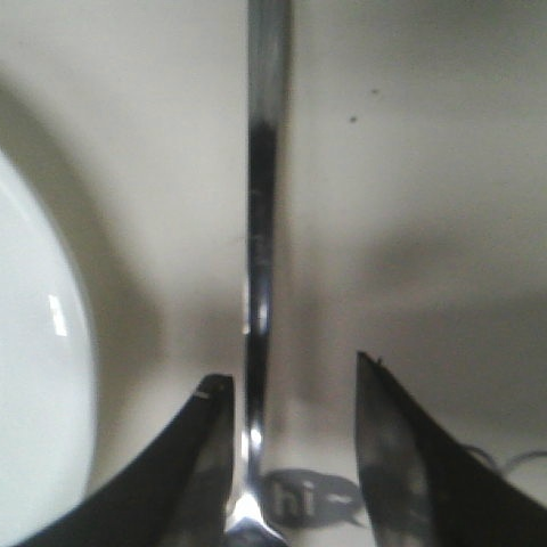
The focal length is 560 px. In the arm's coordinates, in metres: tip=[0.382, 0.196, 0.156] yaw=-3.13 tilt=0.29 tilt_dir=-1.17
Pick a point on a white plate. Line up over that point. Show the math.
White plate: pixel (9, 341)
Spot straight below the gripper: (316, 366)
Gap right in the picture ≈ -0.084 m
Gap up in the picture ≈ 0.009 m
Picture right, in the arm's axes = (cos(yaw), sin(yaw)) = (cos(-3.13), sin(-3.13)) = (-1.000, -0.012)
Picture up, in the arm's axes = (-sin(yaw), cos(yaw)) = (0.012, -1.000)
Move = gap right × picture right + gap up × picture up = -0.084 × (-1.000, -0.012) + 0.009 × (0.012, -1.000) = (0.084, -0.008) m
Target = tip + move = (0.382, 0.196) + (0.084, -0.008) = (0.466, 0.188) m
Length of the move = √(0.084² + (-0.008)²) = 0.084 m
Lined up already (within 0.02 m)? 0.084 ≥ 0.02, so no
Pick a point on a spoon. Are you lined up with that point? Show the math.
Spoon: pixel (247, 529)
Spot straight below the gripper: (316, 366)
Gap right in the picture ≈ -0.021 m
Gap up in the picture ≈ -0.047 m
Picture right, in the arm's axes = (cos(yaw), sin(yaw)) = (cos(-3.13), sin(-3.13)) = (-1.000, -0.012)
Picture up, in the arm's axes = (-sin(yaw), cos(yaw)) = (0.012, -1.000)
Move = gap right × picture right + gap up × picture up = -0.021 × (-1.000, -0.012) + (-0.047) × (0.012, -1.000) = (0.020, 0.047) m
Target = tip + move = (0.382, 0.196) + (0.020, 0.047) = (0.402, 0.243) m
Length of the move = √(0.020² + 0.047²) = 0.051 m
Lined up (within 0.02 m)? 0.051 ≥ 0.02, so no
